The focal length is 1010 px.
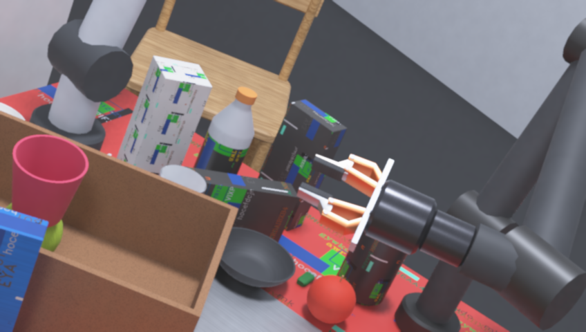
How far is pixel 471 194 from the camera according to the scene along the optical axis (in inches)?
55.05

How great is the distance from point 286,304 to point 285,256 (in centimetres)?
8.2

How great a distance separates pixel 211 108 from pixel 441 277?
1261 mm

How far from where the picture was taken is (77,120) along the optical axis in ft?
4.907

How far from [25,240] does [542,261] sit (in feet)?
1.658

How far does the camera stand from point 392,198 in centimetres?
99.0

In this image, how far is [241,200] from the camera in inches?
57.31

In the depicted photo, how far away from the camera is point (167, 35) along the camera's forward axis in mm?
2877

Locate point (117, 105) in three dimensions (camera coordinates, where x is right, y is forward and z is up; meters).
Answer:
(-0.299, 1.721, 0.103)

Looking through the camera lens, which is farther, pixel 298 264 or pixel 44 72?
pixel 44 72

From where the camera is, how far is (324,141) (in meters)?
1.507

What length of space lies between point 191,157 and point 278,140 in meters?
0.184

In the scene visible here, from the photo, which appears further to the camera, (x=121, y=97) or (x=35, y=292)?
(x=121, y=97)

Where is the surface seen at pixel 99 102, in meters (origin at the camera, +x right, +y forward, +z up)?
(-0.290, 1.508, 0.095)

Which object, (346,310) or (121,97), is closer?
(346,310)

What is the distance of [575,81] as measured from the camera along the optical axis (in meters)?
1.251

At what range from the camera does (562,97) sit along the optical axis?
133.3 centimetres
